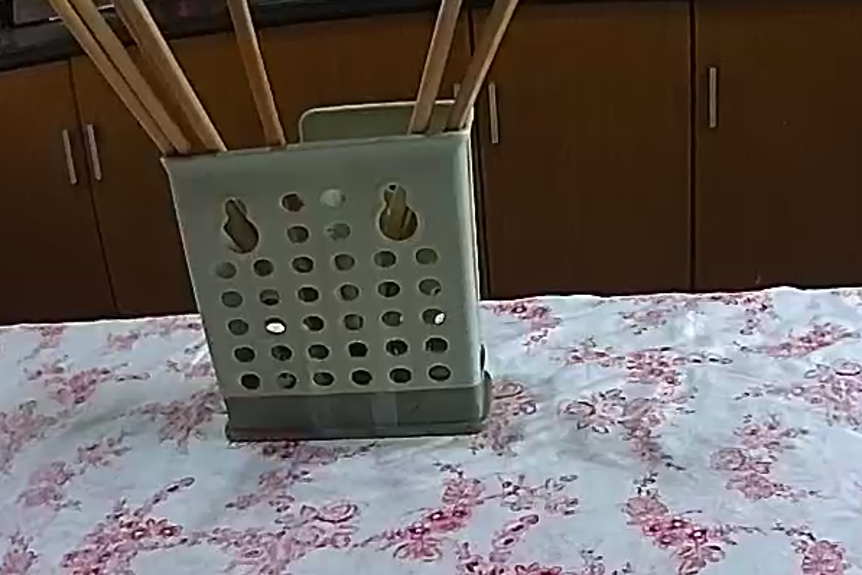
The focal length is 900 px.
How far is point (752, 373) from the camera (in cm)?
46.6
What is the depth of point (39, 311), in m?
1.701
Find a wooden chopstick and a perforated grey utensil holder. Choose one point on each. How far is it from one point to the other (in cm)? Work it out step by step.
Wooden chopstick: pixel (428, 100), depth ≈ 35.2 cm
Perforated grey utensil holder: pixel (331, 256), depth ≈ 38.3 cm
Offset in the image plane ≈ 7.6 cm
Depth offset = 38.3 - 35.2 = 3.1 cm
Total distance = √(offset in the image plane² + depth offset²) = √(7.6² + 3.1²) = 8.2 cm
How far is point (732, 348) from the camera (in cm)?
49.0
